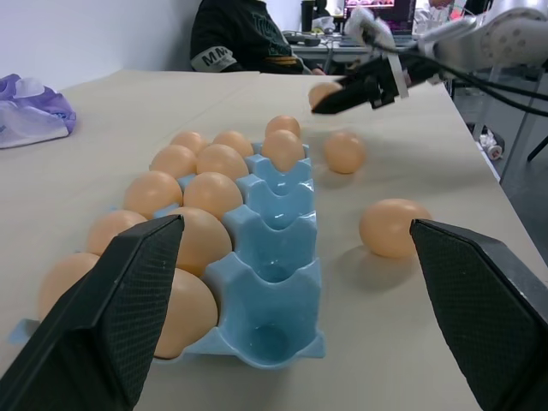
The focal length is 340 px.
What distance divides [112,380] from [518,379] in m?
0.073

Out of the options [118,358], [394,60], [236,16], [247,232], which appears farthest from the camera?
[236,16]

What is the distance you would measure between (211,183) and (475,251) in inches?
5.95

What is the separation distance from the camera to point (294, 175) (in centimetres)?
25.6

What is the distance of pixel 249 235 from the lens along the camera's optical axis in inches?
7.13

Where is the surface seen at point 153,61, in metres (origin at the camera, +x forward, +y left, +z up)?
(0.915, 0.329, 0.398)

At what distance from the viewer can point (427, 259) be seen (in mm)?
94

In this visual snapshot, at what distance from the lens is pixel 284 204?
0.727 feet

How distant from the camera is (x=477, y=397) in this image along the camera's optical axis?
0.231 ft

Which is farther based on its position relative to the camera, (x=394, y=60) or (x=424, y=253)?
(x=394, y=60)

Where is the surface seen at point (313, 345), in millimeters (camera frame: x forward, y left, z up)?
(116, -14, -48)

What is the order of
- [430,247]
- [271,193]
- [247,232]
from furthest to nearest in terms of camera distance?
[271,193]
[247,232]
[430,247]

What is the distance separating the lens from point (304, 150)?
0.296 m

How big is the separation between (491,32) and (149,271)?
0.369 meters

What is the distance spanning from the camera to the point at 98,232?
16.4 centimetres

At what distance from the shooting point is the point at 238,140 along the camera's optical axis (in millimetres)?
269

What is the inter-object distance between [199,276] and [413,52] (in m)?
0.310

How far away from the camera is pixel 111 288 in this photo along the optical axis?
0.062m

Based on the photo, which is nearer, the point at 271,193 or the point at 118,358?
the point at 118,358

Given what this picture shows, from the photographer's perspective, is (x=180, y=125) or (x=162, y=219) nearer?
(x=162, y=219)

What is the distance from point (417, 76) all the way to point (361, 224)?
0.734 feet

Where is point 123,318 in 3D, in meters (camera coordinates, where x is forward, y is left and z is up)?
(0.064, 0.029, -0.021)

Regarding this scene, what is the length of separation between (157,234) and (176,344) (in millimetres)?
58
